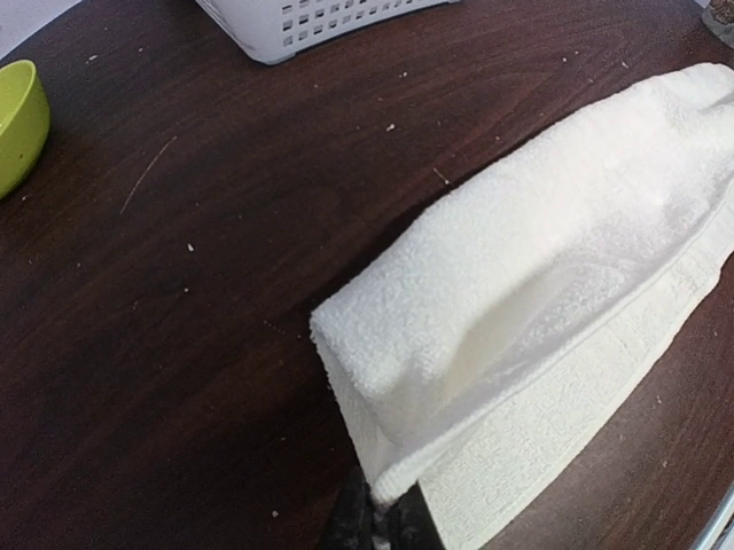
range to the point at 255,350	6.2 in
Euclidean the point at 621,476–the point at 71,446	10.3 in
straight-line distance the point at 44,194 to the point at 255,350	7.3 in
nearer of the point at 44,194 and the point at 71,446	the point at 71,446
